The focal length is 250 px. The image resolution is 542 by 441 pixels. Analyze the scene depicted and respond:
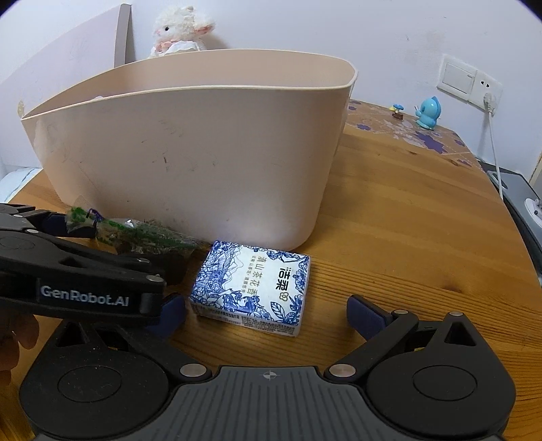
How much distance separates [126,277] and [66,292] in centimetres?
2.6

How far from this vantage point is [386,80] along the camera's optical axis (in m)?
0.413

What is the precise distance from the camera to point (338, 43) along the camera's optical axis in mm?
389

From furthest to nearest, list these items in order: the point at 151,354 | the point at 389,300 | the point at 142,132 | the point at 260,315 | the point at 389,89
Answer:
the point at 389,89 → the point at 389,300 → the point at 260,315 → the point at 142,132 → the point at 151,354

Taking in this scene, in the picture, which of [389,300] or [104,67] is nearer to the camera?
[389,300]

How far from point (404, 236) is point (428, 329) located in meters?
0.128

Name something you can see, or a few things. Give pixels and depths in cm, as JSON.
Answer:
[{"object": "plush lamb", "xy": [181, 32], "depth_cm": 35.3}, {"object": "blue-and-white tissue pack", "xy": [252, 288], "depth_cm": 13.0}]

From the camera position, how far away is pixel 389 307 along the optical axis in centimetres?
14.6

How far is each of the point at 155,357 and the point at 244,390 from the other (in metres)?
0.029

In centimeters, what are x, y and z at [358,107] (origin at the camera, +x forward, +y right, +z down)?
(42.2, 17.0, -25.1)

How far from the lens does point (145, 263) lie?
3.98 inches

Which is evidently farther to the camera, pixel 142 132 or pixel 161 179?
pixel 161 179

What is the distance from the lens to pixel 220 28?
1.355ft

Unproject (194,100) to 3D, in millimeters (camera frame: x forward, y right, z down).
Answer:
(84, -29, -53)

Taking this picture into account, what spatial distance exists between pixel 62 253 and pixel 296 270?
0.389ft

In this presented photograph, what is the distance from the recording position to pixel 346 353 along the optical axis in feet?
0.415

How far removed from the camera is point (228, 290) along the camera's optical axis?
0.129 meters

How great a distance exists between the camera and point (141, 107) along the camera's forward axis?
8.9 centimetres
